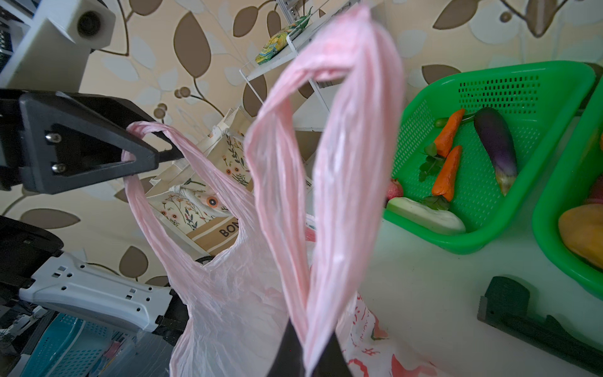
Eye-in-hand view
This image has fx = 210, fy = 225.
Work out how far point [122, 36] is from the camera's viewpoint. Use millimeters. ~523 mm
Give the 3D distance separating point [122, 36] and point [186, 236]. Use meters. ~0.491 m
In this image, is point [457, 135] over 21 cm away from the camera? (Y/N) Y
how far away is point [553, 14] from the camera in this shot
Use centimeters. ~33.8 cm
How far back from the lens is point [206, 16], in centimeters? ~60.5 cm
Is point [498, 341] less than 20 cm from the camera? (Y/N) N
